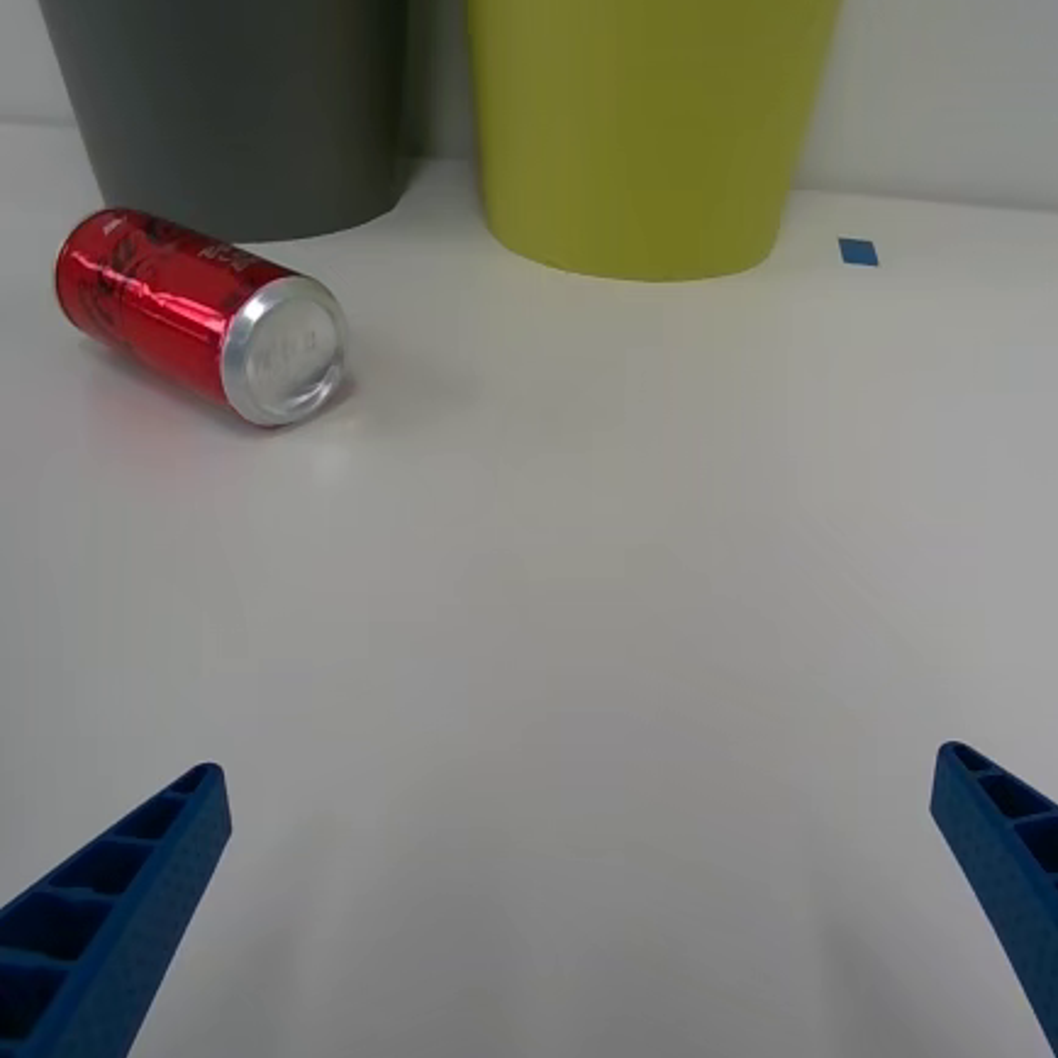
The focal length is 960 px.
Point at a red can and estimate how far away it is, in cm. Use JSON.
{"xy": [262, 342], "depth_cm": 30.6}
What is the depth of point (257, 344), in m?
0.304
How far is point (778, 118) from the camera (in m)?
0.426
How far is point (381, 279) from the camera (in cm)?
44.2
